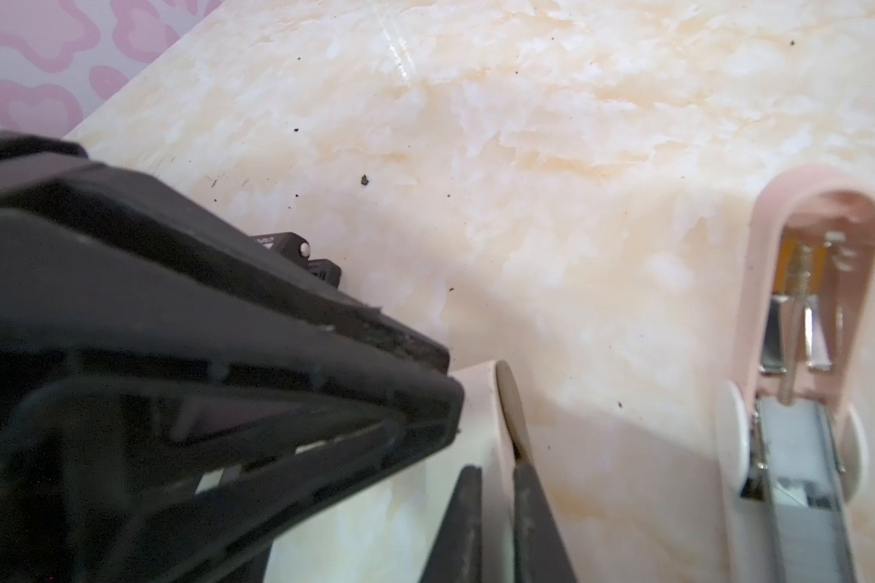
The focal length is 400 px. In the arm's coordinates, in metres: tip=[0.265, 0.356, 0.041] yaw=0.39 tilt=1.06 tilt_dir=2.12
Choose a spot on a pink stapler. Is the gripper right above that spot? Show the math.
Pink stapler: pixel (791, 435)
Spot straight below the gripper: (524, 501)
Offset right in the picture ≈ 0.072 m
Offset up in the picture ≈ 0.010 m
Picture right, in the arm's axes = (cos(yaw), sin(yaw)) = (cos(0.39), sin(0.39)) = (0.925, 0.380)
Picture up, in the arm's axes = (-sin(yaw), cos(yaw)) = (-0.380, 0.925)
Move = offset right × picture right + offset up × picture up = 0.072 × (0.925, 0.380) + 0.010 × (-0.380, 0.925) = (0.063, 0.037) m
New position = tip + move = (0.265, 0.356) + (0.063, 0.037) = (0.328, 0.393) m
Distance to move = √(0.063² + 0.037²) = 0.073 m
Lined up (within 0.02 m)? 0.073 ≥ 0.02, so no
